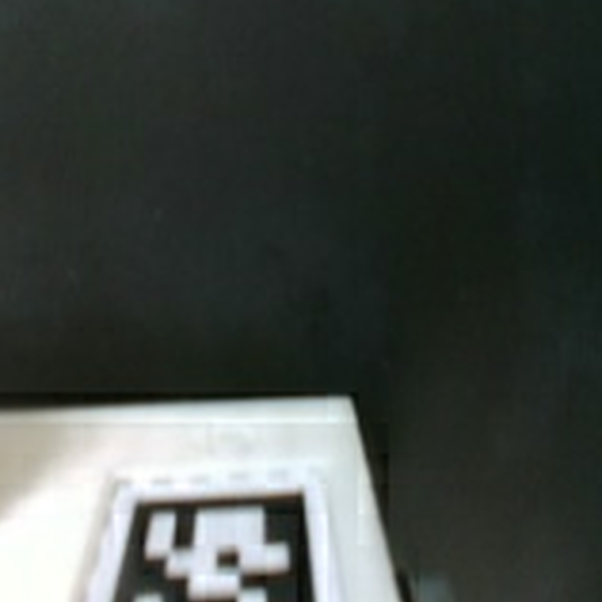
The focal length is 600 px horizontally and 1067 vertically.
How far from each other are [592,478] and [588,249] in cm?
2.2

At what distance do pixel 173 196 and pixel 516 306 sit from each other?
55mm

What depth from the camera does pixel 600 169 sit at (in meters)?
0.095

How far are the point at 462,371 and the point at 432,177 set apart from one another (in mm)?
19

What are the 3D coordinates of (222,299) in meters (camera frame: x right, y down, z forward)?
(-0.012, 0.000, 0.094)

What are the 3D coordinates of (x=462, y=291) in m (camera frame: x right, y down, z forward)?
(0.026, -0.001, 0.097)

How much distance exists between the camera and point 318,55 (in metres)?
0.090

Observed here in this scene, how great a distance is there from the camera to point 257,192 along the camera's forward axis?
9.2cm

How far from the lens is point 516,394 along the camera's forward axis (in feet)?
0.328

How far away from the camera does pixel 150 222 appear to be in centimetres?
9.2

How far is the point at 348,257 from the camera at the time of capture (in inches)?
3.73

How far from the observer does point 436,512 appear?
0.335 ft

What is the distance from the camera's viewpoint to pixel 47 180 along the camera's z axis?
0.090 meters

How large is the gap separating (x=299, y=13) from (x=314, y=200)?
0.63 inches

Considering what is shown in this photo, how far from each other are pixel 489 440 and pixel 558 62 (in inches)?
1.37

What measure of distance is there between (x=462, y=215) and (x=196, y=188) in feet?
0.136

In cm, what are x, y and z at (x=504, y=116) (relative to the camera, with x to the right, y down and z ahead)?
(3.1, -1.6, 9.3)

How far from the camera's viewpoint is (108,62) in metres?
0.088
